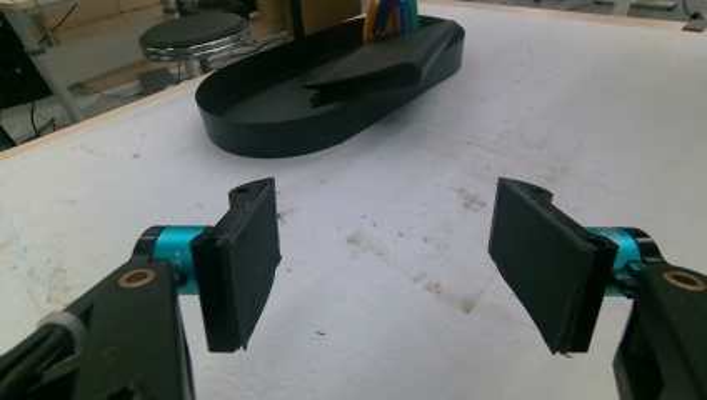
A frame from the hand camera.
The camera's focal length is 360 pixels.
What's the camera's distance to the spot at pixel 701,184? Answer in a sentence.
The camera depth at the spot at pixel 701,184 is 21.5 cm.
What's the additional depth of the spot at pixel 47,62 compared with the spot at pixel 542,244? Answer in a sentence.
Relative to the camera, the spot at pixel 47,62 is deeper than the spot at pixel 542,244 by 126.1 cm.
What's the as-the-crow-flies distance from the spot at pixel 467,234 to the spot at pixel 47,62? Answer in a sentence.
A straight line from the spot at pixel 467,234 to the spot at pixel 47,62 would be 174.9 cm long.
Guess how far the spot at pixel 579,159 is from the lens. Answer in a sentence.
The spot at pixel 579,159 sits 24.3 cm from the camera.
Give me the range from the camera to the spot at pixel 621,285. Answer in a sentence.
The camera sees the spot at pixel 621,285 at a depth of 7.3 cm.
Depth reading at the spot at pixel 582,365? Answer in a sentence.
From the look of it, the spot at pixel 582,365 is 14.2 cm from the camera.
